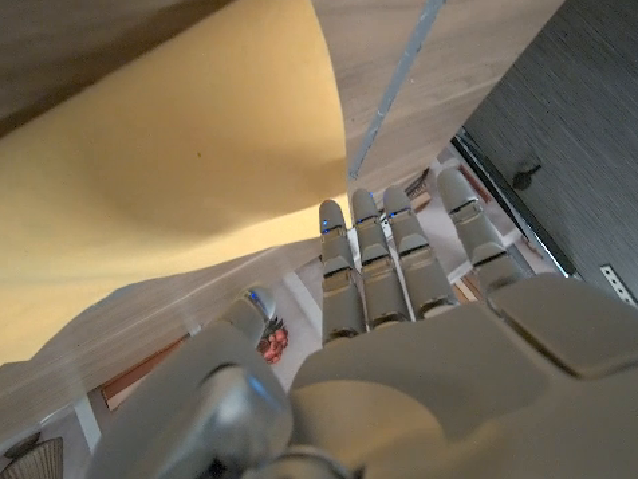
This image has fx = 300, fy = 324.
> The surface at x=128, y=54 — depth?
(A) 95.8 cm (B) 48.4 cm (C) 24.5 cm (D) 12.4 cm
(D) 12.4 cm
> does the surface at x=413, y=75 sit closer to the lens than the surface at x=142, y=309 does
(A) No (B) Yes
(B) Yes
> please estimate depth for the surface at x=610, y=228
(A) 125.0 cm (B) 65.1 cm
(A) 125.0 cm
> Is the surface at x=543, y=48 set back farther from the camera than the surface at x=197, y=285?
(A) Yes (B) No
(A) Yes
